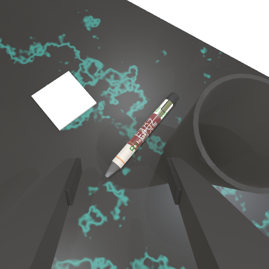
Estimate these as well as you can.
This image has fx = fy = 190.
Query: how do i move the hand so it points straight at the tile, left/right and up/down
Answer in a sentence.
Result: The lateral and vertical move bringing the gripper in line with the tile is 6.3 cm to the left and 0.7 cm up.
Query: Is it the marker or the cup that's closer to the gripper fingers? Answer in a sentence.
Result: Of the marker and the cup, the one closer to the gripper's fingertips is the marker.
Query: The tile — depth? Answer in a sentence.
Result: The distance from the camera to the tile is 20.4 cm.
